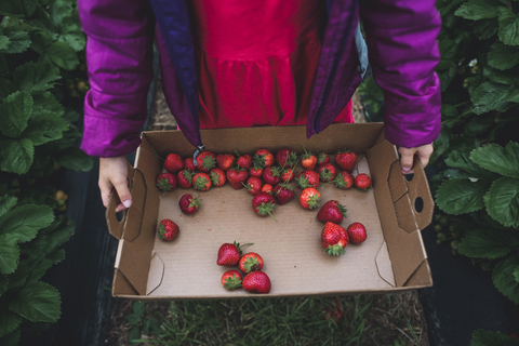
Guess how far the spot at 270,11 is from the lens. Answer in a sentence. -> Measured from the camera, the spot at 270,11 is 40.9 centimetres away.
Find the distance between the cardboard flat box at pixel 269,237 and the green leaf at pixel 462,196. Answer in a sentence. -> The real-world distance between the cardboard flat box at pixel 269,237 and the green leaf at pixel 462,196 is approximately 26.4 centimetres.
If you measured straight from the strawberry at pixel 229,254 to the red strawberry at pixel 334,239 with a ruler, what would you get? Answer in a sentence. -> Going straight from the strawberry at pixel 229,254 to the red strawberry at pixel 334,239 covers 14.0 centimetres.
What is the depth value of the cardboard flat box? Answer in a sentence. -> The cardboard flat box appears at a camera distance of 56.9 centimetres.
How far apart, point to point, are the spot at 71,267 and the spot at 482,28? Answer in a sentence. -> The segment joining the spot at 71,267 and the spot at 482,28 has a length of 71.6 centimetres.
